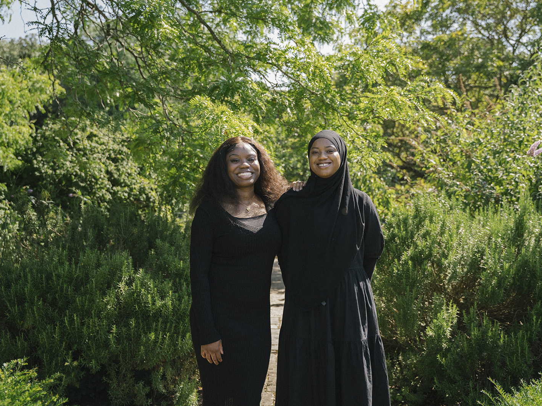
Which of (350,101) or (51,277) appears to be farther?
(350,101)

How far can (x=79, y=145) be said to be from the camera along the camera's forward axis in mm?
7151

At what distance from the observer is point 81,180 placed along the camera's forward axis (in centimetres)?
820

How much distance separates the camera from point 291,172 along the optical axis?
10.8 meters

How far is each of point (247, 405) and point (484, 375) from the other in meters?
1.72

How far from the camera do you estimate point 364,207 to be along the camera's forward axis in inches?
102

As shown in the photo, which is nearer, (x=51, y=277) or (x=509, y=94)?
(x=51, y=277)

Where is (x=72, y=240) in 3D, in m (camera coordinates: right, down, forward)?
(-2.00, 0.38, 4.42)

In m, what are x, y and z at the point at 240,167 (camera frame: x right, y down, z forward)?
(-0.18, -0.21, 2.60)

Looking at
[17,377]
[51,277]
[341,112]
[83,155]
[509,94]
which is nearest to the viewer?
[17,377]

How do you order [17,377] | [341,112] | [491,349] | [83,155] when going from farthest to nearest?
[83,155]
[341,112]
[491,349]
[17,377]

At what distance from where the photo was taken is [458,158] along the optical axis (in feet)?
18.1

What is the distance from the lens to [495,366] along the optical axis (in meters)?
2.85

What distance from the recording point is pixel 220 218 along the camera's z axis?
2.48 meters

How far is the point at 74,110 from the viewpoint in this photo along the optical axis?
15.9 feet

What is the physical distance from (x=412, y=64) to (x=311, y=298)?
3069mm

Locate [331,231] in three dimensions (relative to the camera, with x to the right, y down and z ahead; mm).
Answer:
(343, 160, 2413)

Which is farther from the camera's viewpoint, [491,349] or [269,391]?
[269,391]

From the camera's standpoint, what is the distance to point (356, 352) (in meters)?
2.34

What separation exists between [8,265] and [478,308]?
3865mm

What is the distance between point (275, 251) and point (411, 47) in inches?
479

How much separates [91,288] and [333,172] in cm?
212

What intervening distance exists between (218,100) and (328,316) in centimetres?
218
